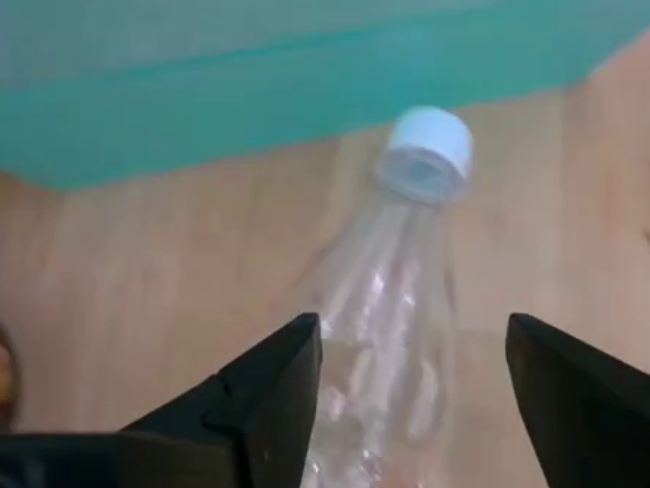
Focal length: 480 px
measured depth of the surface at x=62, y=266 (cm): 15
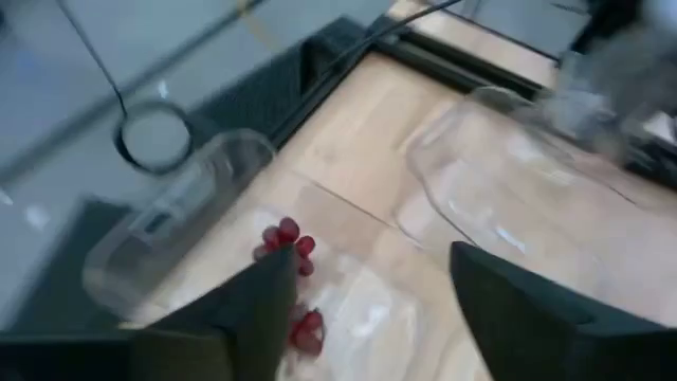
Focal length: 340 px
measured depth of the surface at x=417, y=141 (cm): 45
